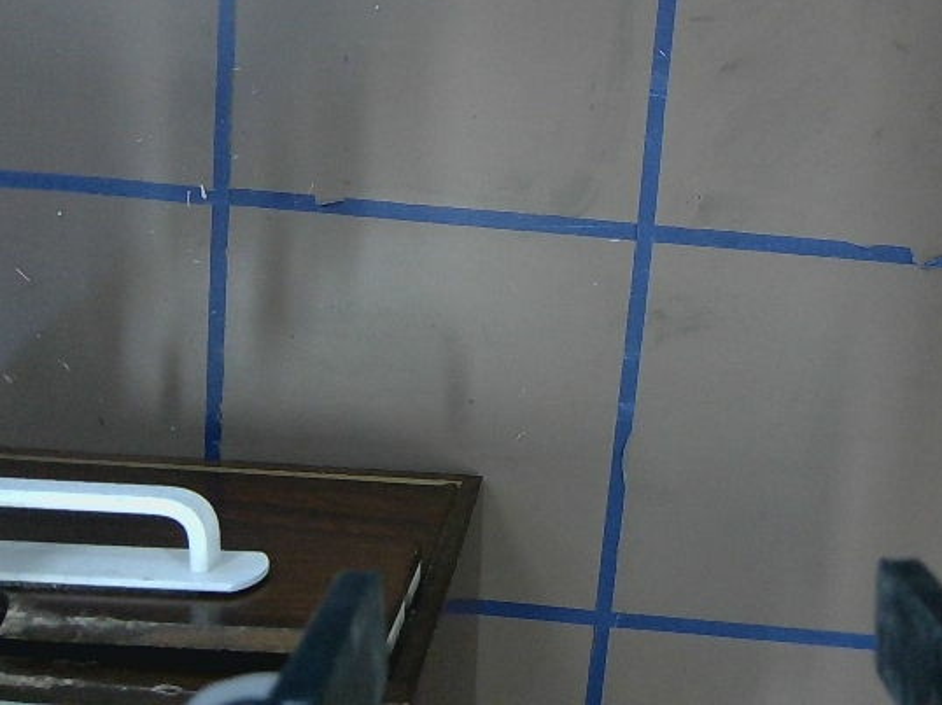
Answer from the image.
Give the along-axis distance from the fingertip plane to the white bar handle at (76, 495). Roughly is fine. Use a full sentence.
For the fingertips to be even with the white bar handle at (76, 495), the arm must advance 18 cm.
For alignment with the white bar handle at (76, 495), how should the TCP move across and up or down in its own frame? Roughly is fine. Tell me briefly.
Shift 23 cm left and 5 cm down.
